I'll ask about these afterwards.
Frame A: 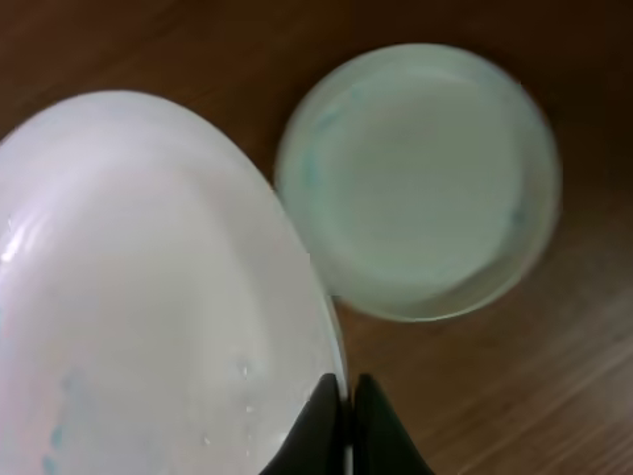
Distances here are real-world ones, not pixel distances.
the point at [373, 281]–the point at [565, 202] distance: 15.0 centimeters
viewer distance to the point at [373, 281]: 30.6 centimeters
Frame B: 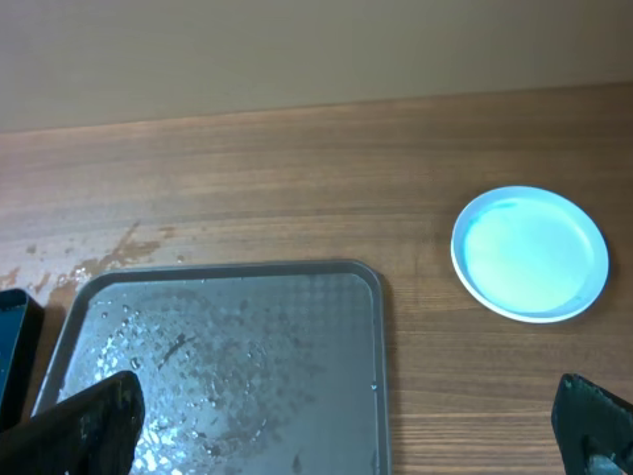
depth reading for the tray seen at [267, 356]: 51.3 centimeters
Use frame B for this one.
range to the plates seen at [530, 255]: 52.8 centimeters
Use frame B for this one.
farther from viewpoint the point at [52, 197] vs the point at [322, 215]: The point at [52, 197]
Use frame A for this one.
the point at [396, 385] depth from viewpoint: 30.5 centimeters
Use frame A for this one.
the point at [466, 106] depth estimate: 30.0 centimeters
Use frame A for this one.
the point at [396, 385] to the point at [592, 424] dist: 14.4 centimeters
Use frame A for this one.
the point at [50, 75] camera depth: 33.3 centimeters
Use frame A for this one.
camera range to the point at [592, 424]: 29.2 centimeters
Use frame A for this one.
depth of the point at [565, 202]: 29.5 centimeters
